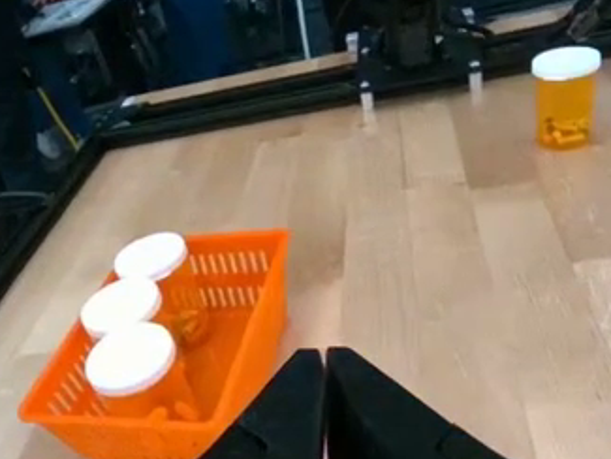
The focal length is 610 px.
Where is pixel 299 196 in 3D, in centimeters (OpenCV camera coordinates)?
(-0.6, -2.7, 52.2)

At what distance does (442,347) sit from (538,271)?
0.084m

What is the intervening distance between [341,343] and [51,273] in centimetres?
27.3

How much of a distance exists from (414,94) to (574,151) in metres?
0.193

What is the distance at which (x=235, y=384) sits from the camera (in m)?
0.285

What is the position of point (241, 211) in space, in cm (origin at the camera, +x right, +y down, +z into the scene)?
(-5.6, -1.5, 52.1)

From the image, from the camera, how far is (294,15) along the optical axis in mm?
991

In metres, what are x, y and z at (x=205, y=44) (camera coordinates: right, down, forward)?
(-0.356, -0.649, 2.163)

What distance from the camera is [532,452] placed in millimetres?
282

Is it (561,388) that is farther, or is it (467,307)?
(467,307)

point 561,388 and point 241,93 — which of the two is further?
point 241,93

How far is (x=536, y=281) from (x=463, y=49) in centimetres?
33.2

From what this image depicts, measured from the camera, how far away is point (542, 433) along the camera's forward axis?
0.290 metres

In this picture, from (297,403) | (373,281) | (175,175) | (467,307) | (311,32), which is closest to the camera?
(297,403)

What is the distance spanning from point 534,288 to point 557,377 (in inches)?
2.77

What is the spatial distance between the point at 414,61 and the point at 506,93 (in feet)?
0.317

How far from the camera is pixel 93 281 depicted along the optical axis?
1.562 feet

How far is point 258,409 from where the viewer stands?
0.078m

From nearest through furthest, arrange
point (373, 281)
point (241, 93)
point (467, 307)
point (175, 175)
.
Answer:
point (467, 307) < point (373, 281) < point (175, 175) < point (241, 93)

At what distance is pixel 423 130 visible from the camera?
0.573 meters

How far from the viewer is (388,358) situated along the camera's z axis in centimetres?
34.7

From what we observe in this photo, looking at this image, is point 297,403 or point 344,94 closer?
point 297,403

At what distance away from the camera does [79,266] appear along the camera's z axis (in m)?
0.500
